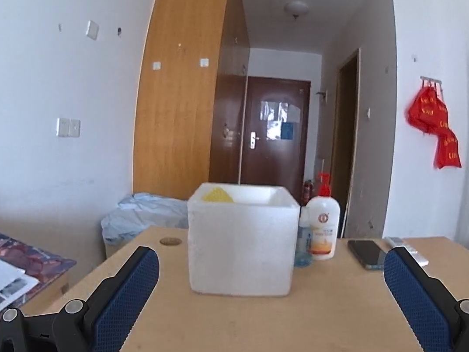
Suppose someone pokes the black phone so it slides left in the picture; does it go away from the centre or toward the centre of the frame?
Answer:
toward the centre
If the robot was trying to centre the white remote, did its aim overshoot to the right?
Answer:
no
